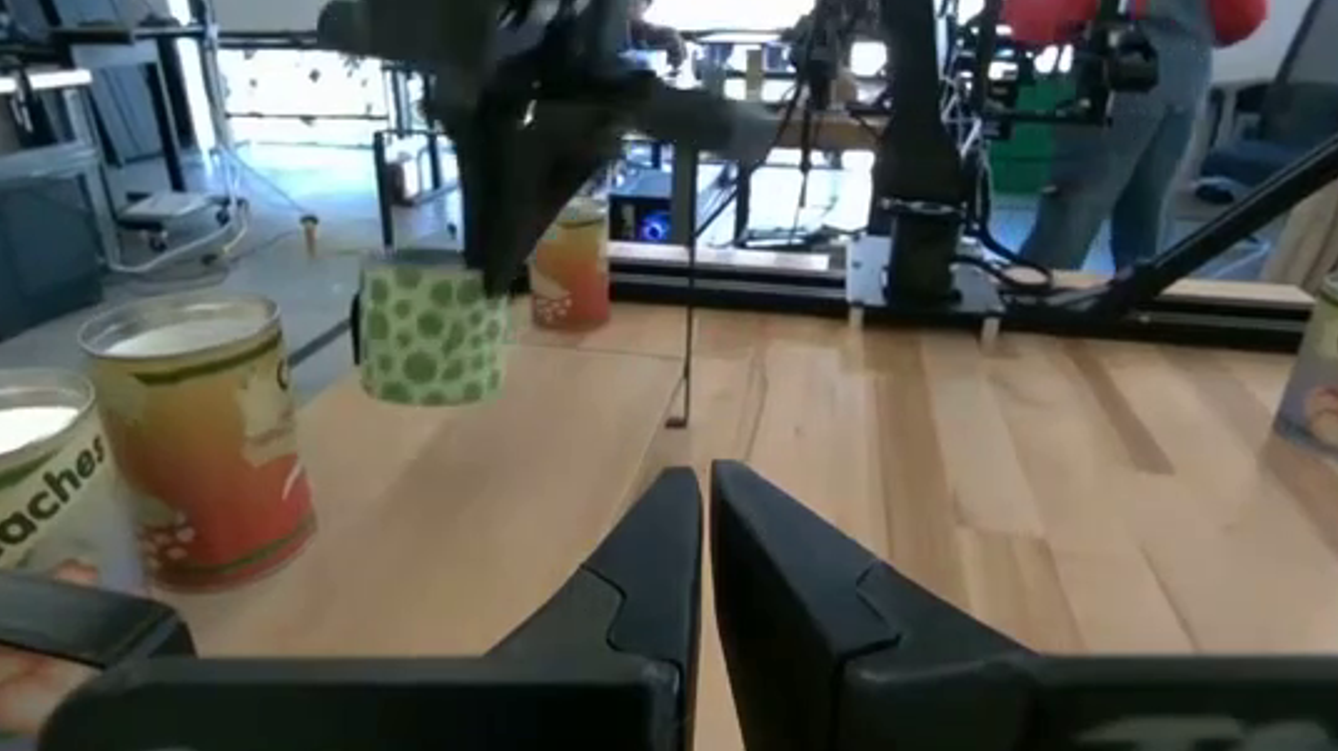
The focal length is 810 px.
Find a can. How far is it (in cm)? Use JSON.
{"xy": [185, 353], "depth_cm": 27.3}
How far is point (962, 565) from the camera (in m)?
0.389
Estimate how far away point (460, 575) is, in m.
0.318
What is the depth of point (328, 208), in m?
3.880
